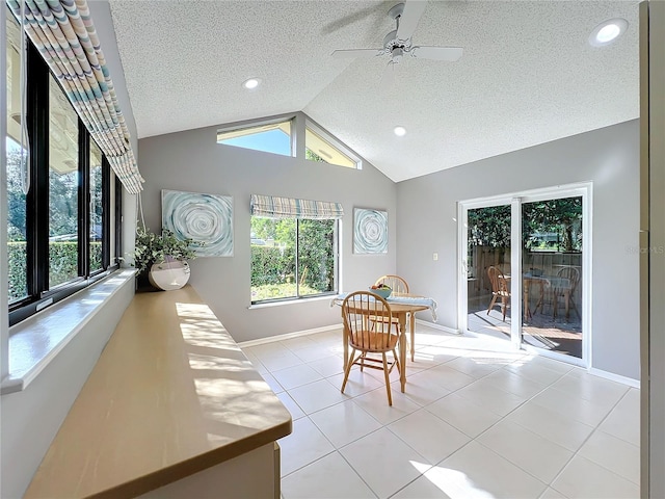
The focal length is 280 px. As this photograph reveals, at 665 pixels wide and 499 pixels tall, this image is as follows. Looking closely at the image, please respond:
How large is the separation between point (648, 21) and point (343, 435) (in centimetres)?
244

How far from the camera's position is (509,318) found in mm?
3715

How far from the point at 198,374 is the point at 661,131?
1684mm

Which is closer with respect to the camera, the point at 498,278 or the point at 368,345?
the point at 368,345

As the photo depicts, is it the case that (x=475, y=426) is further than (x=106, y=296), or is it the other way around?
(x=475, y=426)

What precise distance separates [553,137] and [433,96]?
1.47 m

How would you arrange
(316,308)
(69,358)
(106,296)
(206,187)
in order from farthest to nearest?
(316,308) → (206,187) → (106,296) → (69,358)

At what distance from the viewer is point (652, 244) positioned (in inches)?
31.1

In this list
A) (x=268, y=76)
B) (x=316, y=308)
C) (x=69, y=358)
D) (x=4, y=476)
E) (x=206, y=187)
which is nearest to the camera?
(x=4, y=476)

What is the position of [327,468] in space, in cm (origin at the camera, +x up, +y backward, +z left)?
(-132, -167, 3)

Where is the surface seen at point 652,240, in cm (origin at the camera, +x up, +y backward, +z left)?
(3, -79, -91)

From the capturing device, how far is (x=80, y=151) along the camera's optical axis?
1559 millimetres

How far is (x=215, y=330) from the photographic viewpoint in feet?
5.44

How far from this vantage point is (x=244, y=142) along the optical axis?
3693mm

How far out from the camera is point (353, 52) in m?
2.17

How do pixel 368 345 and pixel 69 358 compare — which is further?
pixel 368 345

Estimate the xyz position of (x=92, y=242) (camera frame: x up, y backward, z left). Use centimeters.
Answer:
(4, -179, 155)

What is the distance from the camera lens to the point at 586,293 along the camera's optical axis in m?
3.02

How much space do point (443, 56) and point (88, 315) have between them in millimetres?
2738

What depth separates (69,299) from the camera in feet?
3.98

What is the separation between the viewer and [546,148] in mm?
3258

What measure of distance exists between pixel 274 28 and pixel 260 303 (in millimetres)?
3010

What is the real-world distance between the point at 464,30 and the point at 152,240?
134 inches
